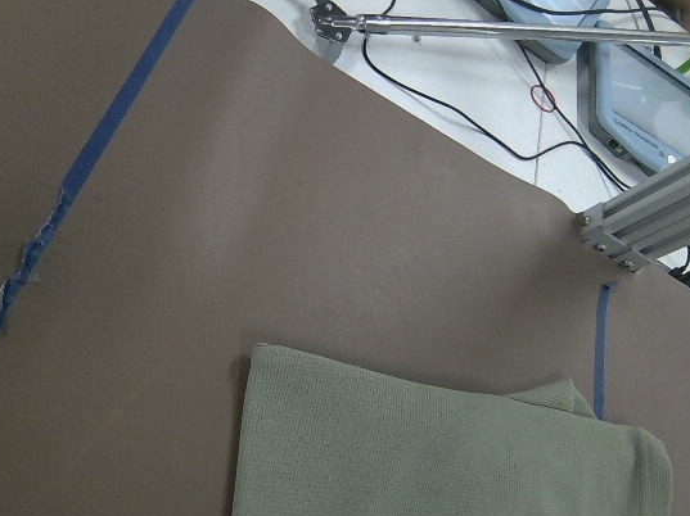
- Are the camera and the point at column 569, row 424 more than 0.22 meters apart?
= yep
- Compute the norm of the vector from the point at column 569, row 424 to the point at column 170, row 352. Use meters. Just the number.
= 0.289
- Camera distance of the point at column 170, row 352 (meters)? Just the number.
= 0.313
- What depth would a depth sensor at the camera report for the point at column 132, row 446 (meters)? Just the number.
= 0.286
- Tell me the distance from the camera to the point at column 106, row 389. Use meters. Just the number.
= 0.291
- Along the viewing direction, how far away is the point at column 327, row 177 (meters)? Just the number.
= 0.414
